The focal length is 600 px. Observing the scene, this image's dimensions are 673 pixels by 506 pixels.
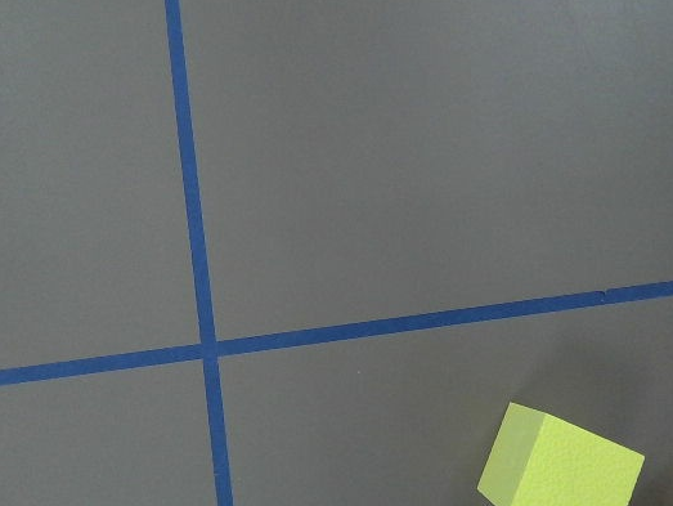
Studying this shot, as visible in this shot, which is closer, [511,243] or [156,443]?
[156,443]

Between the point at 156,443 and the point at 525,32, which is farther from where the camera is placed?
the point at 525,32

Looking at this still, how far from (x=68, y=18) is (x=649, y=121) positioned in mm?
408

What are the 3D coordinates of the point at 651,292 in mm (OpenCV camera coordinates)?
(212, 27, 405)

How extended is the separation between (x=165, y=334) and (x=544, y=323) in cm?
25.0

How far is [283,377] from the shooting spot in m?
0.386

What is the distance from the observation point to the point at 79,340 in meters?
0.381

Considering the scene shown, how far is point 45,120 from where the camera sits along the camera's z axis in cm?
39.9

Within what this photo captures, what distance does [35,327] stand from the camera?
38.1cm

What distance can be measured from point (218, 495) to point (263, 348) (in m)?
0.096

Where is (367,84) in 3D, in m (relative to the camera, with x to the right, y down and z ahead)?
(0.021, -0.116, 0.415)

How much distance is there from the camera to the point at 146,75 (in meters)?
0.407

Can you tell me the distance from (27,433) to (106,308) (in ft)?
0.300

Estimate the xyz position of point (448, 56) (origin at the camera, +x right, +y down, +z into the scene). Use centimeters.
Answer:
(7.8, -13.7, 42.0)

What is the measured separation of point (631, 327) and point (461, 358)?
117mm

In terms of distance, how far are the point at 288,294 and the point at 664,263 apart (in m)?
0.255

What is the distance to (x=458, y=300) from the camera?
398 mm

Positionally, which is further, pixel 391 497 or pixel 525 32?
pixel 525 32

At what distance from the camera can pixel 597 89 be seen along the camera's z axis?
42.2 cm

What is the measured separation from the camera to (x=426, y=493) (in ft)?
1.250

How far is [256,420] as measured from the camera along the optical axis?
381mm
